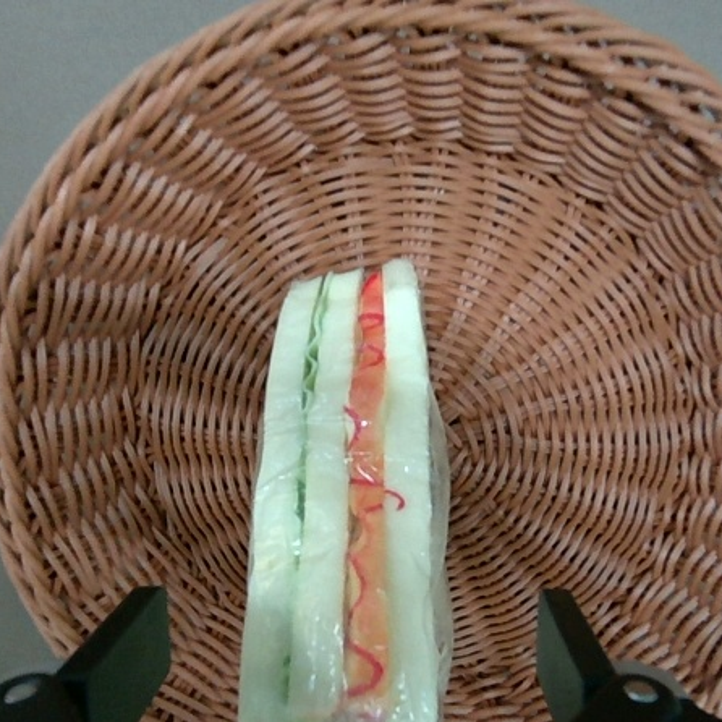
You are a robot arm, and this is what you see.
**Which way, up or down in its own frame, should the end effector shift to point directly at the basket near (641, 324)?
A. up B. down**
A

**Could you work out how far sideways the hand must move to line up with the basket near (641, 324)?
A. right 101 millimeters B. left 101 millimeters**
A

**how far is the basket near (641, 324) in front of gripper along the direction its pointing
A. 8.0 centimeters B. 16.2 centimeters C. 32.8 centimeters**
A

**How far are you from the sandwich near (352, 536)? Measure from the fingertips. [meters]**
0.016 meters.

